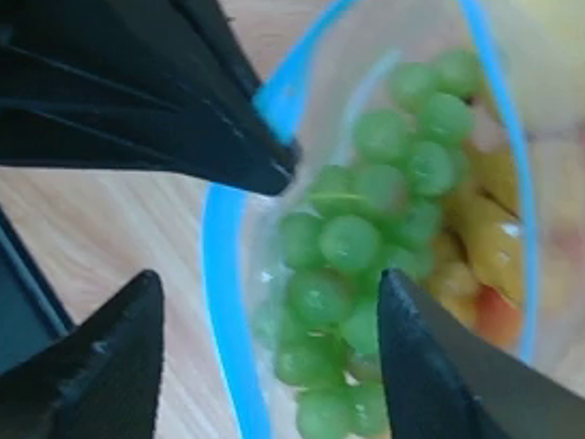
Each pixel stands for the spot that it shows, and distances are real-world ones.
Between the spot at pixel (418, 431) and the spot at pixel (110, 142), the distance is 11.9cm.
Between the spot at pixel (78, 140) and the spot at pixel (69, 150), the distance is 0.3cm.
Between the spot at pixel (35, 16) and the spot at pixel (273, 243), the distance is 9.3cm.
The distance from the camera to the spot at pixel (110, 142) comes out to 19.7cm.
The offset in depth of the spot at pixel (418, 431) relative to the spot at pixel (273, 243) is -12.7cm.
